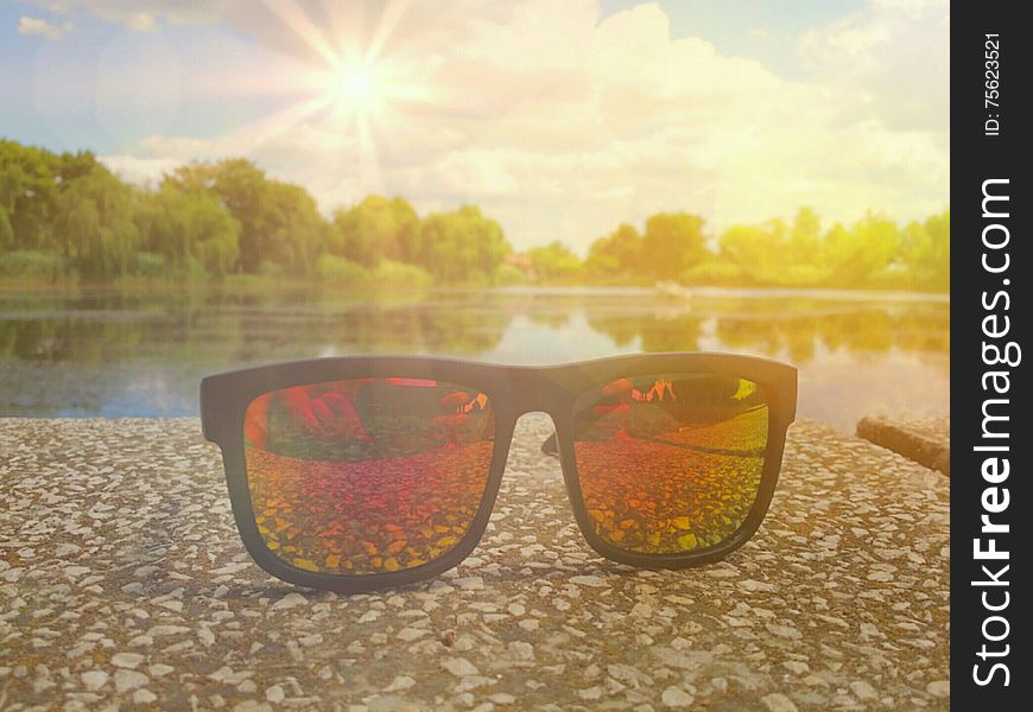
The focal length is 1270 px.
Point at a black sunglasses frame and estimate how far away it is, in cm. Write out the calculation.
Location: (505, 409)
Edges: (220, 447), (794, 414)
Size in pixels = sqrt((794 - 220)^2 + (447 - 414)^2) = 575 px
True size: about 13.8 cm
Distance from the camera = focal length * true size / size in pixels = 1270 * 13.8 / 575 = 30.5 cm
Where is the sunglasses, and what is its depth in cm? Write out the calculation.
Location: (452, 438)
Edges: (229, 471), (780, 443)
Size in pixels = sqrt((780 - 229)^2 + (471 - 443)^2) = 552 px
True size: about 13.2 cm
Distance from the camera = focal length * true size / size in pixels = 1270 * 13.2 / 552 = 30.4 cm
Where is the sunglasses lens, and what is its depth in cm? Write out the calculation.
Location: (367, 471)
Edges: (248, 485), (490, 455)
Size in pixels = sqrt((490 - 248)^2 + (485 - 455)^2) = 244 px
True size: about 5.7 cm
Distance from the camera = focal length * true size / size in pixels = 1270 * 5.7 / 244 = 29.7 cm
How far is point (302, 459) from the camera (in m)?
0.30
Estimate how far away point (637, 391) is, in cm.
31.2
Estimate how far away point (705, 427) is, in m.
0.31
